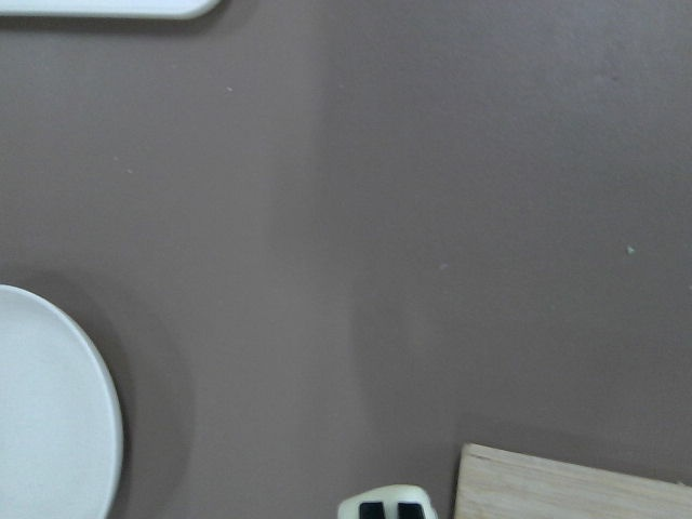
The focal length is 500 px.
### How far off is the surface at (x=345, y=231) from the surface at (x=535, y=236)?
10.7 cm

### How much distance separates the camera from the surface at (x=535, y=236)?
27.1 cm

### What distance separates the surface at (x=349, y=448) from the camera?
29.4 cm

